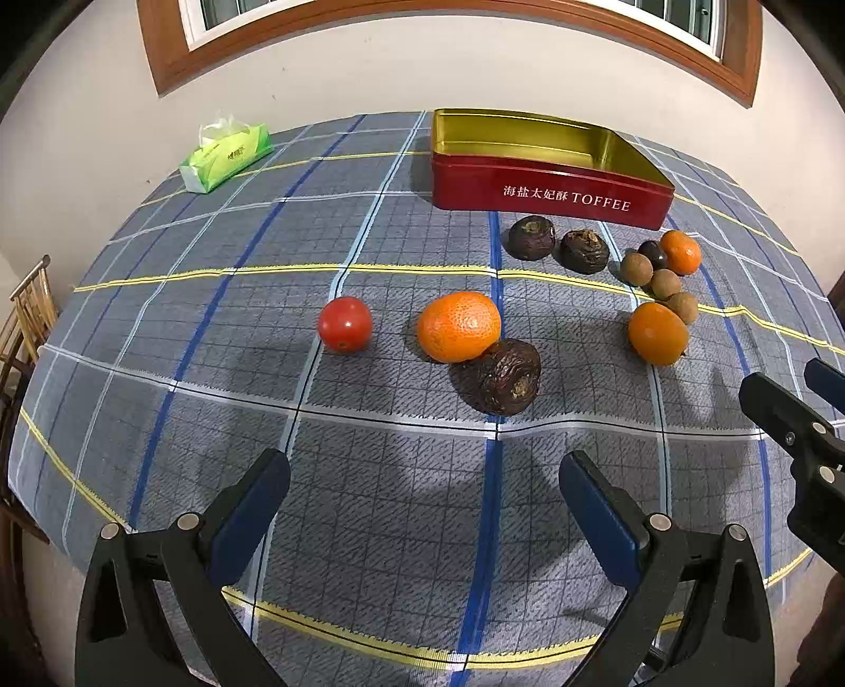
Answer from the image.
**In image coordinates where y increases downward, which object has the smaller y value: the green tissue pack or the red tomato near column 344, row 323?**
The green tissue pack.

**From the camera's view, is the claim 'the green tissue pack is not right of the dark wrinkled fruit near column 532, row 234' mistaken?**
No.

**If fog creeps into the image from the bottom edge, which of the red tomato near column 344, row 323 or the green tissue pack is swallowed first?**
The red tomato.

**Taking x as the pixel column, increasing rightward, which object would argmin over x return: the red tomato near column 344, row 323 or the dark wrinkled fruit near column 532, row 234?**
The red tomato.

